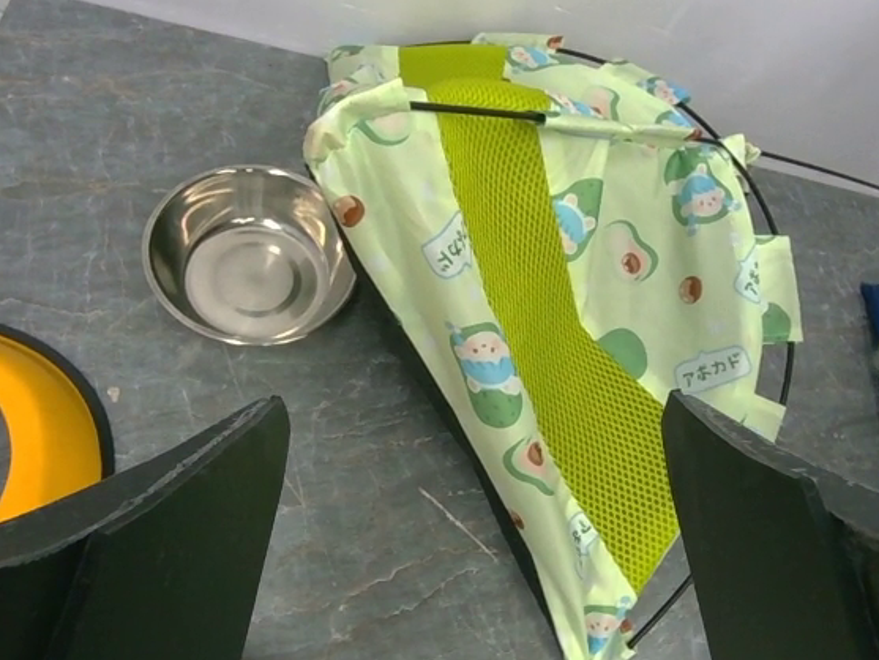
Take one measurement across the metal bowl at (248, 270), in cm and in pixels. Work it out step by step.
Physical size ≈ 13.0 cm
Edges: (206, 172), (281, 342)
Size in the image = √((281 − 206)² + (342 − 172)²) = 186 px
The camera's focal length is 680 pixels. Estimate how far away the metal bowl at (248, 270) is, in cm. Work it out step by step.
Distance from the camera = focal length × physical size / size in the image = 680 × 13.0 / 186 = 47.5 cm
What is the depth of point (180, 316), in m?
0.425
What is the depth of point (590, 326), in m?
0.438
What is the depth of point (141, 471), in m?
0.099
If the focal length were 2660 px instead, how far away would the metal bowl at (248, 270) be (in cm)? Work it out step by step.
Distance from the camera = focal length × physical size / size in the image = 2660 × 13.0 / 186 = 185.9 cm
